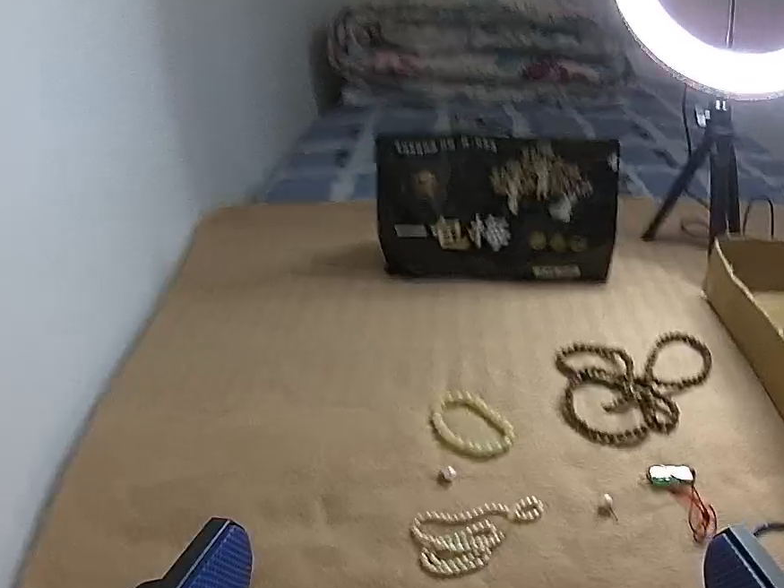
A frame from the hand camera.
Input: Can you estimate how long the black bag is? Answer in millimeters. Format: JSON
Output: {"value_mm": 236}
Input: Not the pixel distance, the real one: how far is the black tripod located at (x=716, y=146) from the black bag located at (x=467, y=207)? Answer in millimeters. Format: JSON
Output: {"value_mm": 273}
